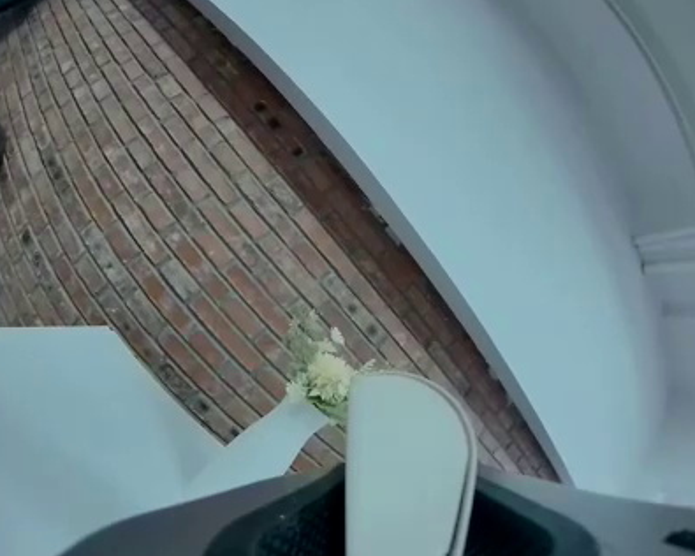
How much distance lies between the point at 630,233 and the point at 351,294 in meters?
1.767

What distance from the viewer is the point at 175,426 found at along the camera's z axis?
1.382 ft

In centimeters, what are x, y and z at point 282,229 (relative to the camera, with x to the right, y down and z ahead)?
(-17.8, -13.3, 74.4)

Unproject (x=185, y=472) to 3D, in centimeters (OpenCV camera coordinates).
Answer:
(-27.6, 29.1, 33.4)

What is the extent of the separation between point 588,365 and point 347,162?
49.69 inches

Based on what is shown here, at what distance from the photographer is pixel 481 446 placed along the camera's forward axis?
0.791 m

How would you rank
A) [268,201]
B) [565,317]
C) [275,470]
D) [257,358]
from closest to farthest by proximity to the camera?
1. [275,470]
2. [257,358]
3. [268,201]
4. [565,317]

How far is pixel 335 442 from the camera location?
2.224ft

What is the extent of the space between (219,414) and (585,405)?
1.436m

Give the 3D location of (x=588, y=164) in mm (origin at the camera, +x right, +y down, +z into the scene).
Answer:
(1188, -662, 1023)

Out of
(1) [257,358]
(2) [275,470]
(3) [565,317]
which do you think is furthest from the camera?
(3) [565,317]

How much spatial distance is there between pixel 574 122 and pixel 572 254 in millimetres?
801

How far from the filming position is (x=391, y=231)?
2.696 ft

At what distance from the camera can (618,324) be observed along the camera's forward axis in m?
0.952

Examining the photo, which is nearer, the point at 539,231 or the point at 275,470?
the point at 275,470

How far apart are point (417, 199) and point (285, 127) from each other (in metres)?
0.456

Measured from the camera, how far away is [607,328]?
916 mm

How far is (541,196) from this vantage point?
864mm

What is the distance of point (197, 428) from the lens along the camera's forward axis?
479 millimetres

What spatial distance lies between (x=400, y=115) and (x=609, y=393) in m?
1.595

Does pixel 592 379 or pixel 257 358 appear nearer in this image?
pixel 257 358

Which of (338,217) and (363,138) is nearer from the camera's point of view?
(363,138)

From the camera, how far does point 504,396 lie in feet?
2.771
